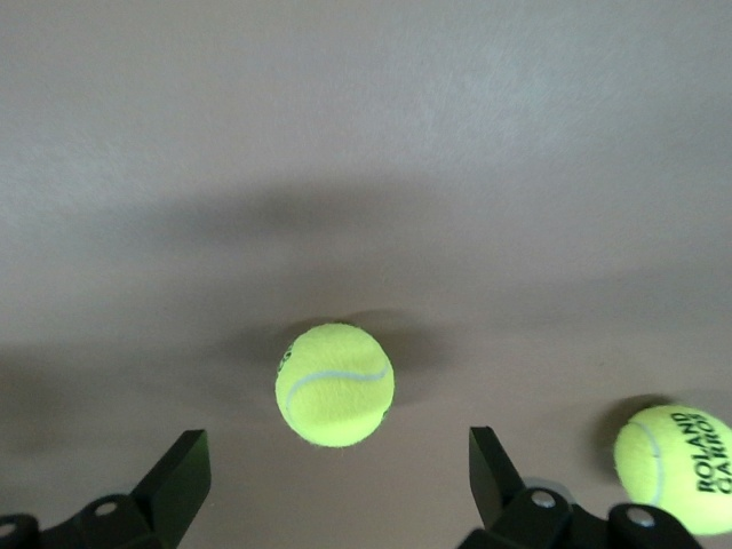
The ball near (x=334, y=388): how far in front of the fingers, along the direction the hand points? About 6.5 cm
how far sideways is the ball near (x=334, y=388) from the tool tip Left 0.6 cm
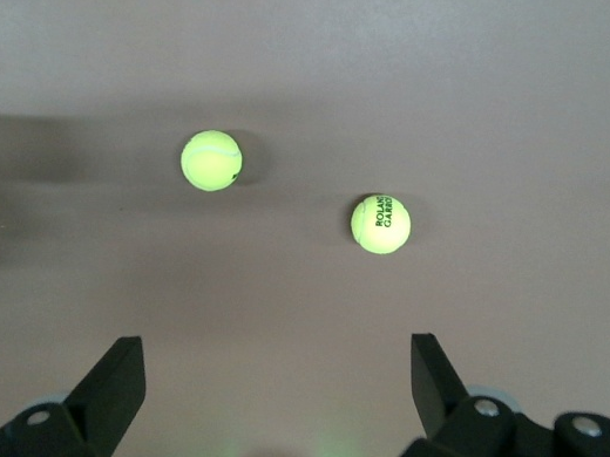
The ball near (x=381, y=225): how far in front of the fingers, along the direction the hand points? About 34.2 cm
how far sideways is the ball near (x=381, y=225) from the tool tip Right 9.7 cm
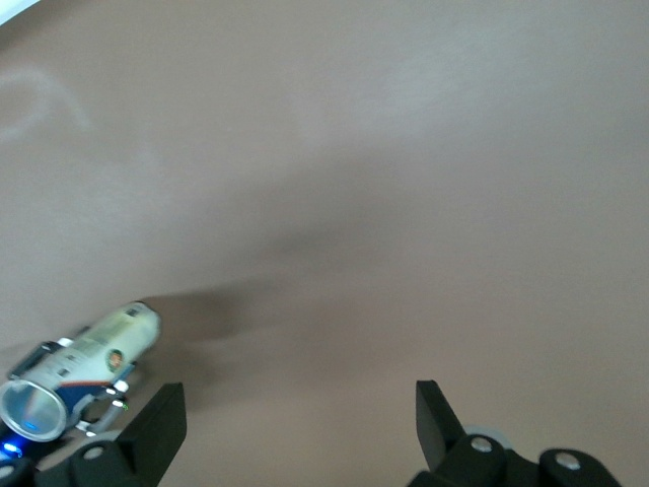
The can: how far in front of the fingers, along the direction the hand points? About 23.2 cm
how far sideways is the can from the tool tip Left 28.9 cm
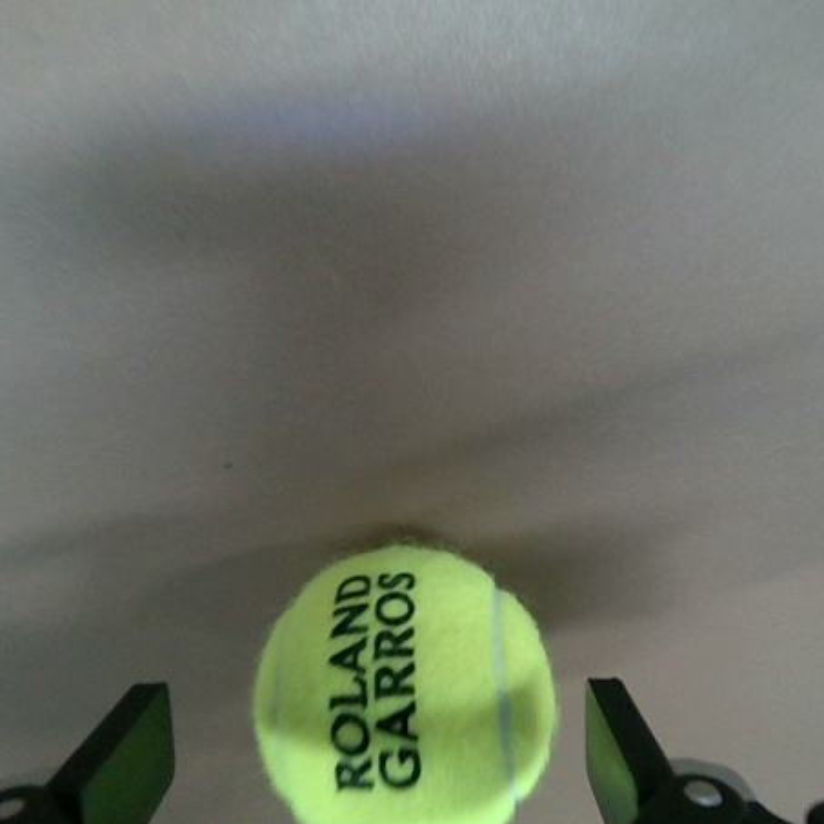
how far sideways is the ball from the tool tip Right 0.6 cm
